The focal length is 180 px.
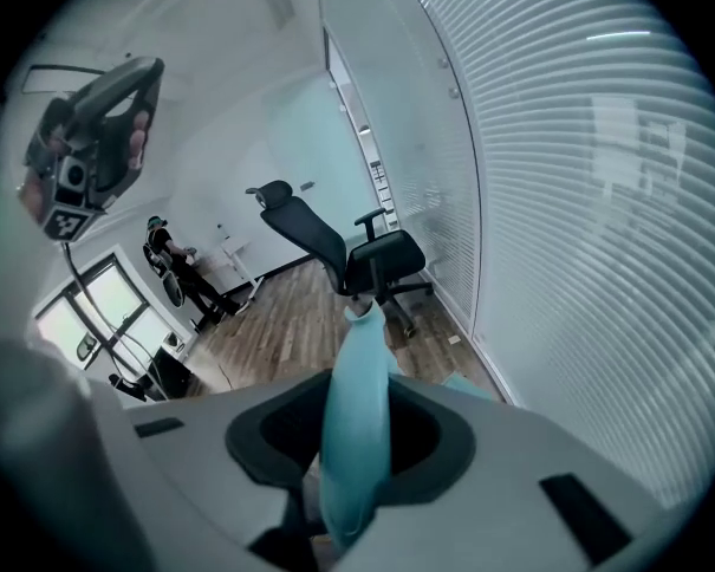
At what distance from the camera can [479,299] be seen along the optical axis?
70.1 centimetres

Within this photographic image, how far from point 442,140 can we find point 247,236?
2794 millimetres

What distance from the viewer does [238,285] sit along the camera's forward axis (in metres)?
2.861

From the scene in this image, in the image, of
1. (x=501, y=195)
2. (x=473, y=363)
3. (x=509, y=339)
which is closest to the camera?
(x=501, y=195)

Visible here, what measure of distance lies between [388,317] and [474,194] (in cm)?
97.8

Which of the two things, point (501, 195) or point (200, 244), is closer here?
point (501, 195)

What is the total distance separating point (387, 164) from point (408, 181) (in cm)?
37.2

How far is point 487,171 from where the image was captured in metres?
0.403

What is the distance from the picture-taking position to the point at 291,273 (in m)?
2.706

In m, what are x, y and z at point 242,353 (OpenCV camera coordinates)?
(-1.148, 0.679, 1.535)

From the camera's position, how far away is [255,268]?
2736mm

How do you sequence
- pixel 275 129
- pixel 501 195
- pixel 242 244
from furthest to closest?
pixel 242 244 → pixel 275 129 → pixel 501 195

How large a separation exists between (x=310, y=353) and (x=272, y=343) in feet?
1.625

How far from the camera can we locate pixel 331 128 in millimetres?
1801

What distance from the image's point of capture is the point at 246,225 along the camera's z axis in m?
2.346

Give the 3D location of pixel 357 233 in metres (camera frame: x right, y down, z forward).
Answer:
(-0.001, -0.791, 2.596)

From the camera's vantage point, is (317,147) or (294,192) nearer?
(317,147)

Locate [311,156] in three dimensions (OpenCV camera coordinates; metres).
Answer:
(-0.602, -1.683, 1.971)

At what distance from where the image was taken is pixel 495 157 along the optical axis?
34.6 cm

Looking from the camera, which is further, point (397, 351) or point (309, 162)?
point (309, 162)

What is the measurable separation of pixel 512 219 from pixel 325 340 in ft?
4.345

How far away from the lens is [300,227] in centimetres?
93.0

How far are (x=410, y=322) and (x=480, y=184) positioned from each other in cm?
85.2
